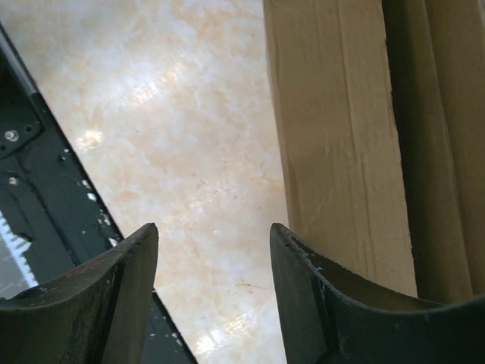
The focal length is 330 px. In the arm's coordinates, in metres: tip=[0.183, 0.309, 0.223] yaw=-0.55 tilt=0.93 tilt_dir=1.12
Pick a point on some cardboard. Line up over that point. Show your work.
Cardboard: at (348, 183)
Going straight down, the gripper lands at: (243, 212)
Error right in the picture ≈ 0.064 m
Error up in the picture ≈ 0.022 m
Picture right, in the arm's axes = (cos(yaw), sin(yaw)) = (cos(-0.55), sin(-0.55)) = (0.853, -0.523)
Picture up, in the arm's axes = (-sin(yaw), cos(yaw)) = (0.523, 0.853)
Move = error right × picture right + error up × picture up = 0.064 × (0.853, -0.523) + 0.022 × (0.523, 0.853) = (0.066, -0.015) m
New position = tip + move = (0.183, 0.309) + (0.066, -0.015) = (0.249, 0.294) m
Distance to move = √(0.066² + (-0.015)²) = 0.068 m
Lined up before the move (within 0.02 m)? 0.068 ≥ 0.02, so no
